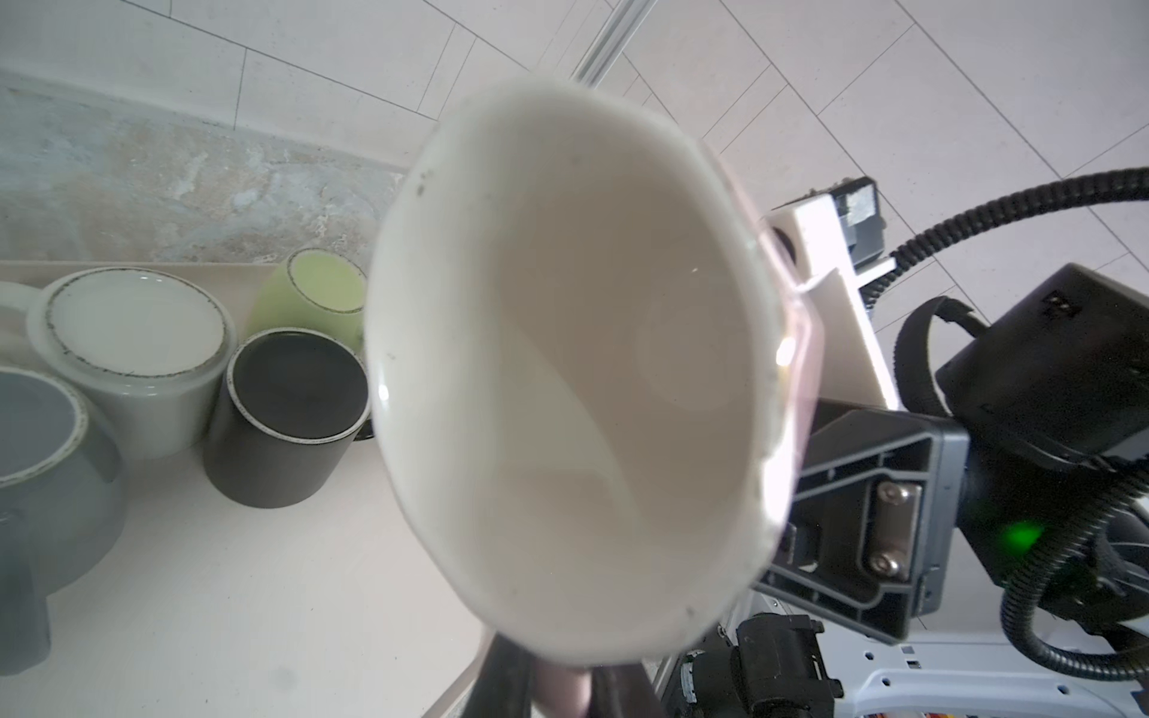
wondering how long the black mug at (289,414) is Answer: 11.8 cm
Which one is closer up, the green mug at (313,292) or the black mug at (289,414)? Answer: the black mug
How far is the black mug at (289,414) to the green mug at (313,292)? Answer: 8.7 cm
